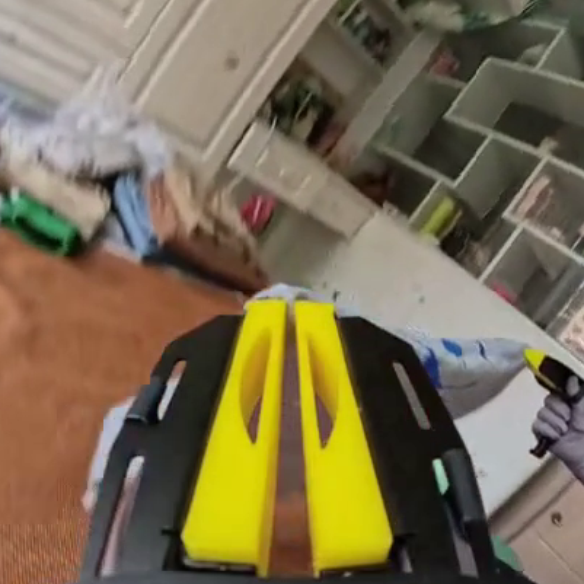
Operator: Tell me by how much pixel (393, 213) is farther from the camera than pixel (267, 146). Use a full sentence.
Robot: Along the depth axis, pixel (393, 213) lies beyond pixel (267, 146) by 0.89 m.
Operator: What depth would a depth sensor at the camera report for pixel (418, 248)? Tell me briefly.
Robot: The depth of pixel (418, 248) is 3.16 m.
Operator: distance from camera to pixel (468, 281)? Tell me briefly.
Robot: The camera is separated from pixel (468, 281) by 2.79 m.
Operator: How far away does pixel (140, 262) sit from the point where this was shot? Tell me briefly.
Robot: The depth at pixel (140, 262) is 1.42 m.
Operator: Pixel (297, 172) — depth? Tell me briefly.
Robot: Pixel (297, 172) sits 2.85 m from the camera.
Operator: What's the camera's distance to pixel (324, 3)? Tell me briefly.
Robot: Looking through the camera, pixel (324, 3) is about 2.31 m away.
